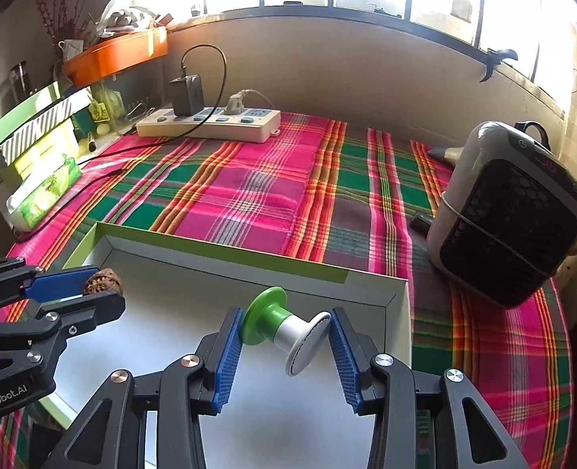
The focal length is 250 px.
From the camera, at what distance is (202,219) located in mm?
211

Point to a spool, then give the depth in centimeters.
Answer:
[286,332], 9.8 centimeters

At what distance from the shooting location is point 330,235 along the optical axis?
0.204m

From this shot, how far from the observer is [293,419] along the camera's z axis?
0.107 meters

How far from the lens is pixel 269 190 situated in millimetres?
241

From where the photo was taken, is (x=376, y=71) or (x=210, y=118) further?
(x=376, y=71)

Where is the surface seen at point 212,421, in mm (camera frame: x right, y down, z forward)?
(-43, 104, 103)

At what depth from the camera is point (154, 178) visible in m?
0.263

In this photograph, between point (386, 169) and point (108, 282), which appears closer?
point (108, 282)

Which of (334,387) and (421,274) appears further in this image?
(421,274)

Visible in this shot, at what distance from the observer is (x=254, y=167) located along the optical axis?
0.889ft

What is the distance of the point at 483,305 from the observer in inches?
6.14

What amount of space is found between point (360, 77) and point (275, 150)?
24.9 cm

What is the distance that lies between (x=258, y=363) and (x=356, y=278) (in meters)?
0.076

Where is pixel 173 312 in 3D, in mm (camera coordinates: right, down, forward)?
(-79, 52, 149)

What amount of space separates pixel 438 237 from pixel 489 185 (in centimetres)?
6.0

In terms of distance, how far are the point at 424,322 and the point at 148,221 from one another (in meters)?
0.252

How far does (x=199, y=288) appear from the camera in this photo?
0.163 metres
